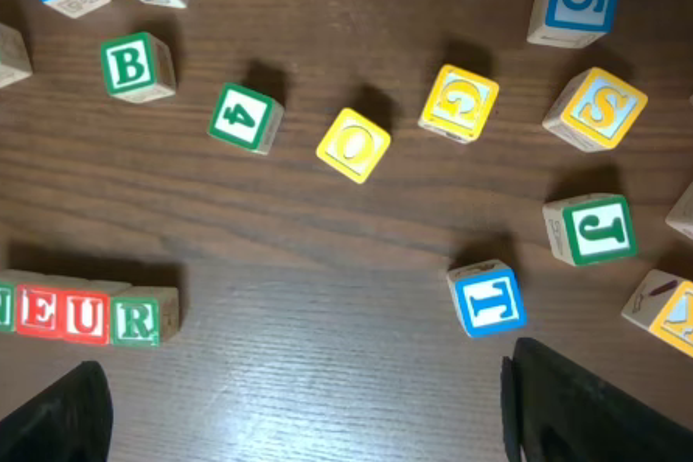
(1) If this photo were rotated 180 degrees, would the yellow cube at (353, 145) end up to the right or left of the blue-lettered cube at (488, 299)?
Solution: right
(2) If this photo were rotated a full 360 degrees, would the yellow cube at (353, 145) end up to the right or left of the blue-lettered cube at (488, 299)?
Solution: left
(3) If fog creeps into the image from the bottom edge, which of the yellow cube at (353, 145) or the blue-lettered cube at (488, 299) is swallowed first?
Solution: the blue-lettered cube
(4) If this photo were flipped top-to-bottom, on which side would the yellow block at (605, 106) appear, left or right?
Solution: right
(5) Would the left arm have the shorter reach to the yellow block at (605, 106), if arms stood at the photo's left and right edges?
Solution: no
